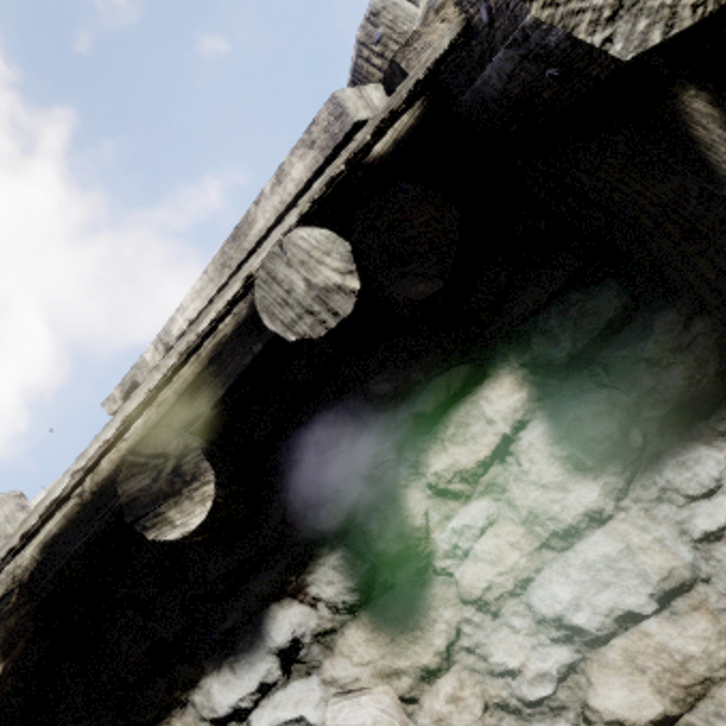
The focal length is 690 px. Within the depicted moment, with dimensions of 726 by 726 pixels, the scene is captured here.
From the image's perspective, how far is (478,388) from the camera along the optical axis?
2.09m

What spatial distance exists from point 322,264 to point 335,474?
792 mm

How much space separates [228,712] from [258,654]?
199mm

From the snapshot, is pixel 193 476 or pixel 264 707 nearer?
pixel 193 476

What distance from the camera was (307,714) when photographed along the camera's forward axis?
191 cm

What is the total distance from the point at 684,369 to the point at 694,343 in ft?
0.24

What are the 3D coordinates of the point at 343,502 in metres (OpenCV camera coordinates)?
(-0.07, 0.43, 2.08)

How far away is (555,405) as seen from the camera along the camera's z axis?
6.67 feet

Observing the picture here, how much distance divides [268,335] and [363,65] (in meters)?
0.99

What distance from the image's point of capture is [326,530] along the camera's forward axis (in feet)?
6.79

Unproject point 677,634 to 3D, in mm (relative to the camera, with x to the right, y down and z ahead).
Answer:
(769, 692, 1806)

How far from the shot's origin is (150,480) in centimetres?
183

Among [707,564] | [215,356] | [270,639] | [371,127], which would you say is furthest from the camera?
[215,356]

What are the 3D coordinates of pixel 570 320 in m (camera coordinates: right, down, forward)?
(0.56, -0.10, 2.09)

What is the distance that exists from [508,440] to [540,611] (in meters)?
0.47

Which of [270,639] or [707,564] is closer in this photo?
[707,564]

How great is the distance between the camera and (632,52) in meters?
1.50

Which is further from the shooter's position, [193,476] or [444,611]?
[444,611]

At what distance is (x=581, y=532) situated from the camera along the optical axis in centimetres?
192

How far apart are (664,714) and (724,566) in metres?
0.39

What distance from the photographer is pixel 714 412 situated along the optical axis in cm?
194

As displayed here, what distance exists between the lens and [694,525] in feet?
6.15

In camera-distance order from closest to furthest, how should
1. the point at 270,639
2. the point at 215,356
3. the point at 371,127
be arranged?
the point at 371,127, the point at 270,639, the point at 215,356
